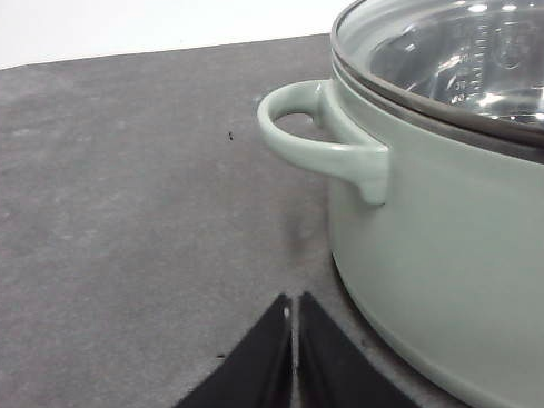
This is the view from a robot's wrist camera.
**Question:** The steamer seen at (487, 232) is how far from the spot at (403, 139)? In inches, please. Number only.
**Answer:** 1.6

**Question:** I'd like to know how much farther the spot at (66, 52) is than the steamer seen at (487, 232) from where the camera is. In inches, please. Number only.
**Answer:** 21.8

**Question:** In terms of distance from the camera, does the spot at (111, 346) exceed the spot at (403, 139)? Reply YES or NO.
**Answer:** YES

**Question:** The spot at (111, 346) to the spot at (184, 58), how far? In inches, please. Number only.
**Answer:** 19.4

**Question:** Which is more close to camera, the spot at (442, 276) or the spot at (184, 58)?
**Answer:** spot at (442, 276)

**Question:** Along the viewing direction, how far away is the spot at (523, 269)? In inches, please. Number only.
**Answer:** 6.1

